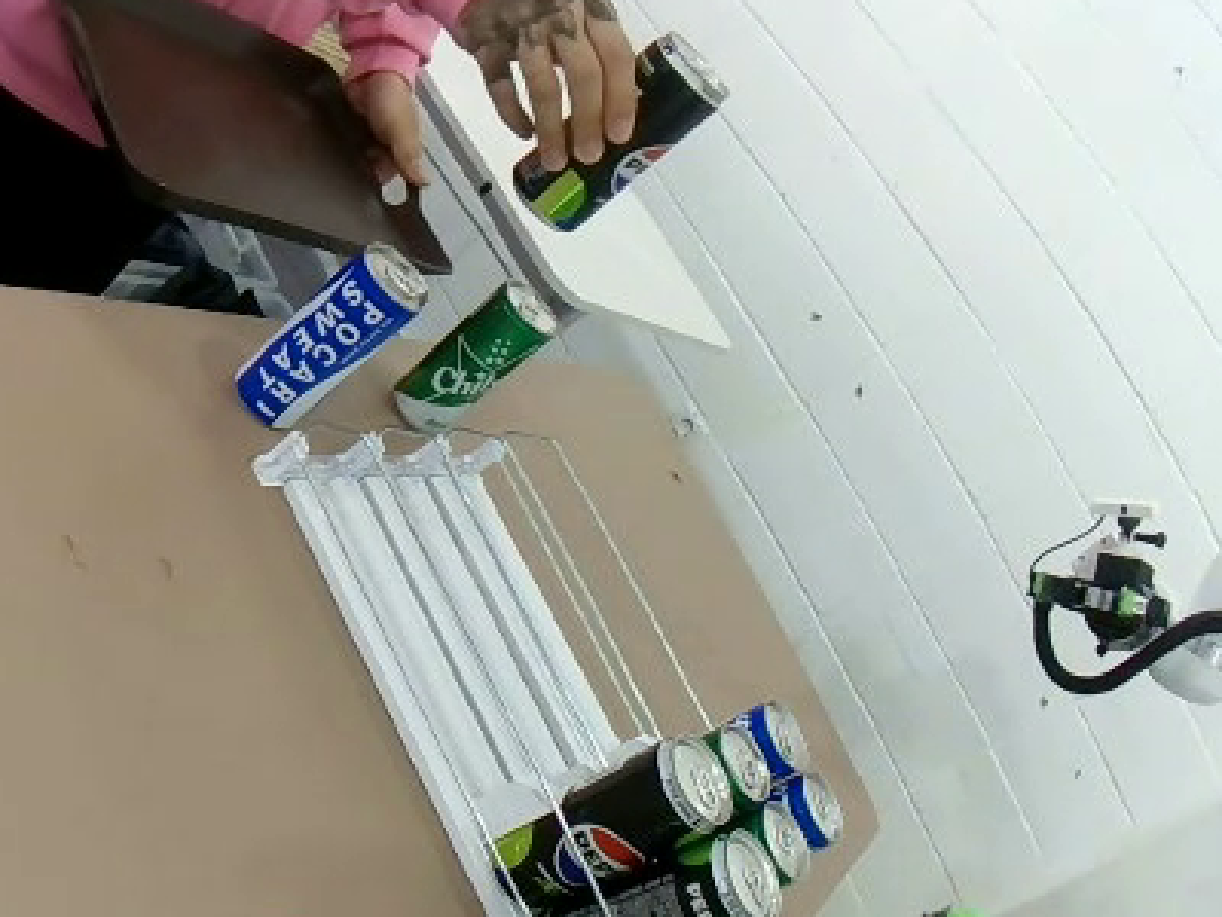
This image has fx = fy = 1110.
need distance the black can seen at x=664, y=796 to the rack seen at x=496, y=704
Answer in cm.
18.7
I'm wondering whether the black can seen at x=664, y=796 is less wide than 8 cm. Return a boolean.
true
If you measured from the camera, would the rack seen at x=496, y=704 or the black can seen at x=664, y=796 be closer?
black can
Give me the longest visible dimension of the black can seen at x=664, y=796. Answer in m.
0.137
